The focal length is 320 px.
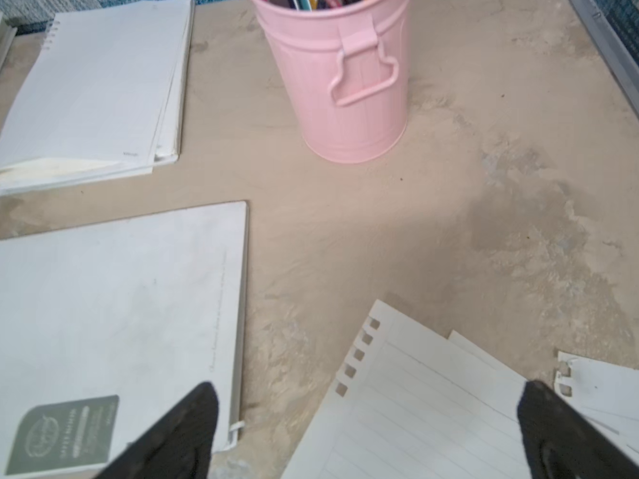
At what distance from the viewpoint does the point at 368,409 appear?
0.19 metres

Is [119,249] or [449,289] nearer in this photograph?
[449,289]

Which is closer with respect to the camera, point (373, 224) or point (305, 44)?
point (305, 44)

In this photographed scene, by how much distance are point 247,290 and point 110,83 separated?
9.92 inches

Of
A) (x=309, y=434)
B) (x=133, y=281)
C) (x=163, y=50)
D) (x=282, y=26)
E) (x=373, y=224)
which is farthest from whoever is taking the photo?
(x=163, y=50)

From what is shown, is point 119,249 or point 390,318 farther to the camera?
point 119,249

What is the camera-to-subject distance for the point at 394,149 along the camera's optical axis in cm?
24.9

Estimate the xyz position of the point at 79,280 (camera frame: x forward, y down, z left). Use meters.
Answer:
(0.267, 0.027, 0.172)

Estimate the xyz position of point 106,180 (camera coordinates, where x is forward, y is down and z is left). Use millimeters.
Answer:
(300, -47, 174)

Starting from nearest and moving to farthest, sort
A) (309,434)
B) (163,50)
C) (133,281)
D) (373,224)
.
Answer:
(309,434), (373,224), (133,281), (163,50)

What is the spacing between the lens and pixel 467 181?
0.23 m

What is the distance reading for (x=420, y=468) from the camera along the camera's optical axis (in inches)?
6.71

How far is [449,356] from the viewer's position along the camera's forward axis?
0.18 metres

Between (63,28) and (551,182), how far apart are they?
51.3 cm

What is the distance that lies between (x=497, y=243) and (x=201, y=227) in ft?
0.69

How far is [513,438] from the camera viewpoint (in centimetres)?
16.4

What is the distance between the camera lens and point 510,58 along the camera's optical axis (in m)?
0.26

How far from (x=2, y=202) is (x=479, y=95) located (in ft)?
1.36

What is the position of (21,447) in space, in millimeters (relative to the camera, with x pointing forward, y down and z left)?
(222, 112, 170)

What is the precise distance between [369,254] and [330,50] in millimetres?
119

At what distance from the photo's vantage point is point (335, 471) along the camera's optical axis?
18.1cm

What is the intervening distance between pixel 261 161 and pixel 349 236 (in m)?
0.10

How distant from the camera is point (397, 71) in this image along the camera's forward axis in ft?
0.59
